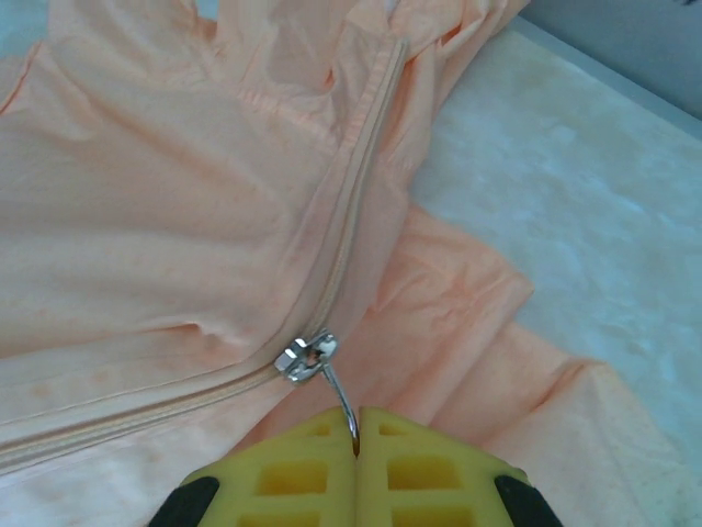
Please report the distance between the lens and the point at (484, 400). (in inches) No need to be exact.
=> about 8 inches
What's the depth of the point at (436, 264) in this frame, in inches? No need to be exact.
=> about 9 inches
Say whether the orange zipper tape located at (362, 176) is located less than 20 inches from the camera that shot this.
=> yes
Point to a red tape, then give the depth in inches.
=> not visible
